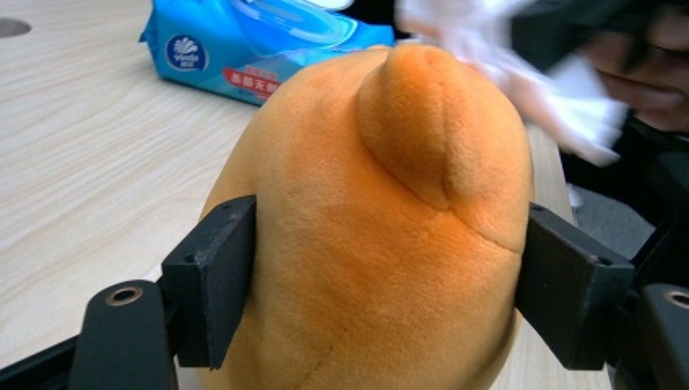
<question>Need depth of the orange plush toy at (374, 228) from the camera. Spell it out.</question>
<answer>Seven centimetres</answer>
<question>Is it the case that the spot at (431, 332) lies farther from the camera than the spot at (676, 215)?</question>
<answer>No</answer>
<question>What's the depth of the wooden table at (83, 163) in this frame? Spell it out.</question>
<answer>Twenty-one centimetres</answer>
<question>Quick sanity check: the spot at (371, 251) more than 4.1 centimetres out from the camera?</question>
<answer>Yes</answer>
<question>Range to the spot at (166, 233)? Spell it out.</question>
<answer>Nineteen centimetres</answer>
